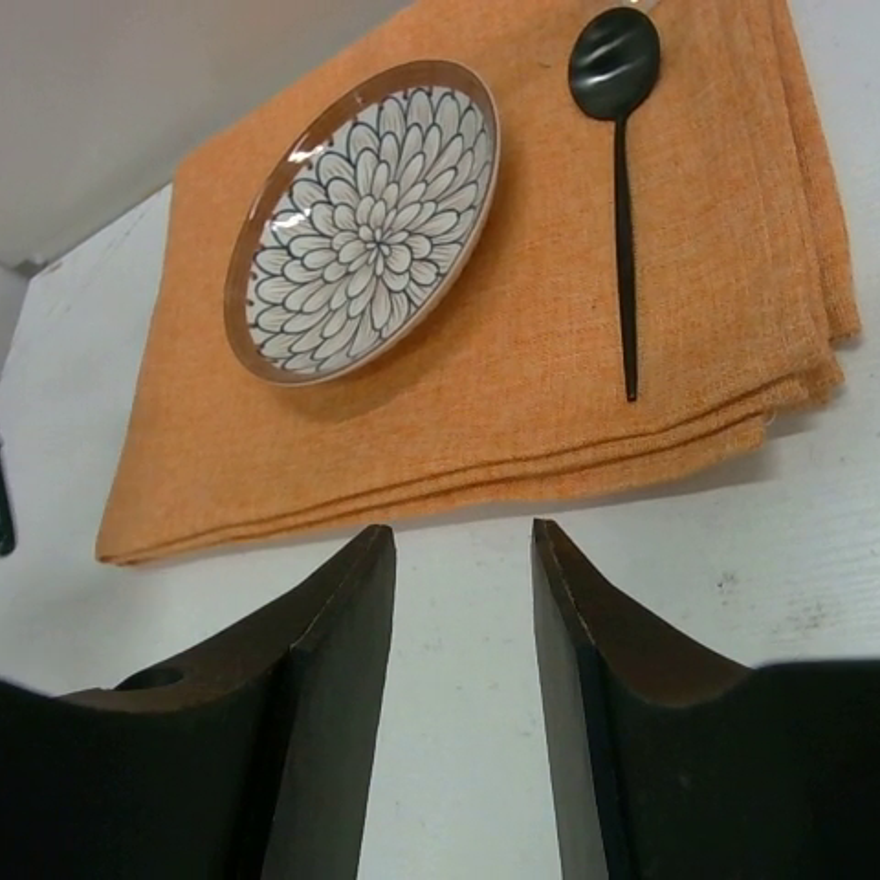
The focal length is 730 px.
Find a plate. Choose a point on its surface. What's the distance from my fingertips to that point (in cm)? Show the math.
Where the fingertips would meet: at (462, 539), depth ≈ 14.9 cm
Plate: at (363, 224), depth ≈ 43.8 cm
Ahead = object depth - fingertip depth = 43.8 - 14.9 = 28.9 cm
Right of the fingertips ≈ -7.0 cm
Down from the fingertips ≈ -15.3 cm
Distance = sqrt(ahead^2 + right^2 + down^2) = sqrt(28.9^2 + (-7.0)^2 + (-15.3)^2) = 33.4 cm
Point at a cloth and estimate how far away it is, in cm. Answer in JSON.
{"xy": [497, 404], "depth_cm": 32.8}
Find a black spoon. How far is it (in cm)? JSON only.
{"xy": [616, 50], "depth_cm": 34.5}
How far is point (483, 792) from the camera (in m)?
0.29
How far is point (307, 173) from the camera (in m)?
0.46
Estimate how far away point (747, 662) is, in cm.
24.7
